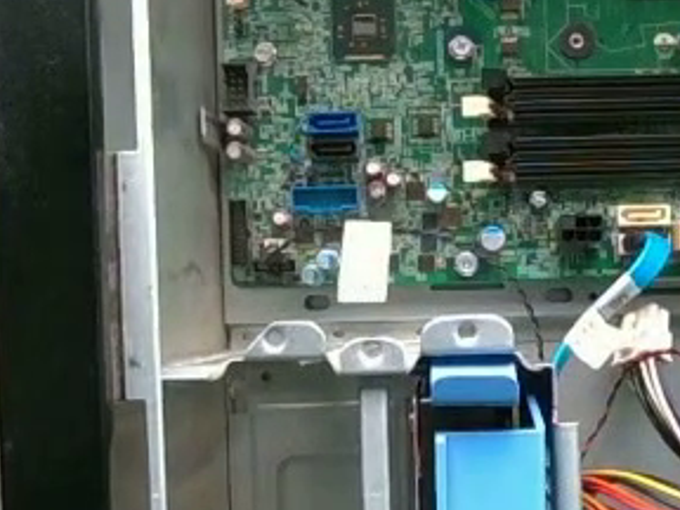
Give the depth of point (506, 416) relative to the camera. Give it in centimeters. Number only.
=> 17.5
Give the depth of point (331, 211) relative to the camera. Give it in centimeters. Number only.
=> 31.1
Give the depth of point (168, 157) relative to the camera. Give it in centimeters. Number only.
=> 27.3
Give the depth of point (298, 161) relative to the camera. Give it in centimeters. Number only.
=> 31.7
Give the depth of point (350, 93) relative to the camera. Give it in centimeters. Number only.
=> 31.7
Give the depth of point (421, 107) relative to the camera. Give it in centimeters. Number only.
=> 31.5
